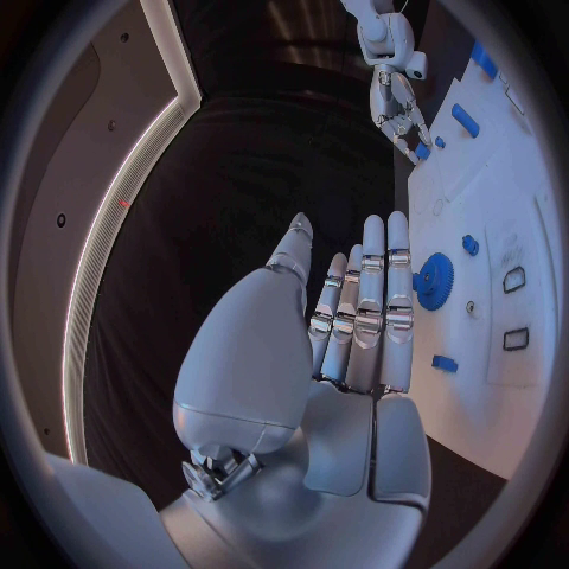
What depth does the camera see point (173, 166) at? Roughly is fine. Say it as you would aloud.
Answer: eight hundred seventy-two millimetres
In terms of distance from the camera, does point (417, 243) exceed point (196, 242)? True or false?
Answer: false
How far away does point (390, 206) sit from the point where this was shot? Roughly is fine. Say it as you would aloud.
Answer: six hundred fifty millimetres
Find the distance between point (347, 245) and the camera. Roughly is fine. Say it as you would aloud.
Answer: six hundred thirty-two millimetres
